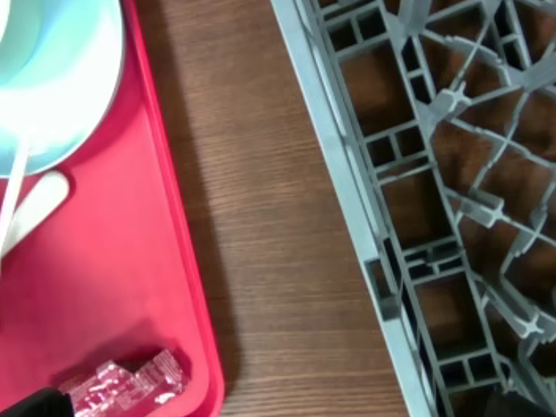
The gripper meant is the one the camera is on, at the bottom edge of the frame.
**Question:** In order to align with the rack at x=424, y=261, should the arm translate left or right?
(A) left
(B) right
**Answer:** B

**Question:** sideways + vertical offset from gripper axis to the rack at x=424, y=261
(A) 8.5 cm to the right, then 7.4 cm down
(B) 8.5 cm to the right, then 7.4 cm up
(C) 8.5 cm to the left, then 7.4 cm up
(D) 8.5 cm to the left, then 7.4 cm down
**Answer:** A

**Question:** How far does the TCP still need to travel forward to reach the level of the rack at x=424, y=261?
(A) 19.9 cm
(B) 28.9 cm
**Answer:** A

